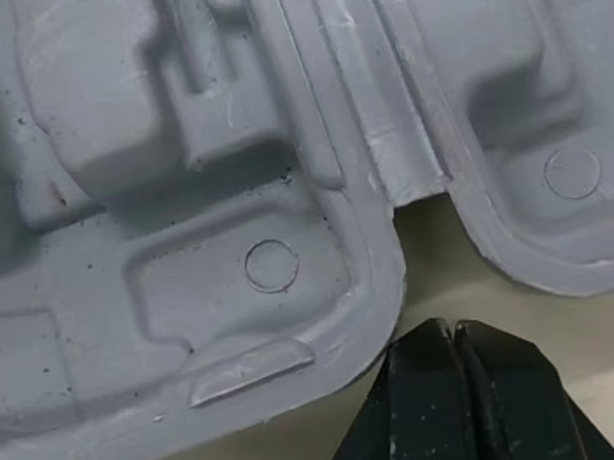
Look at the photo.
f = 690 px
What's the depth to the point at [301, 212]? 10.7 centimetres
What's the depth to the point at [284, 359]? 8.1 centimetres
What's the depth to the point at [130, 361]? 10.7 centimetres
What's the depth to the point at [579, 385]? 9.9 centimetres
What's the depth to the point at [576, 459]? 6.1 centimetres
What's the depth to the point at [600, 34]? 10.5 centimetres
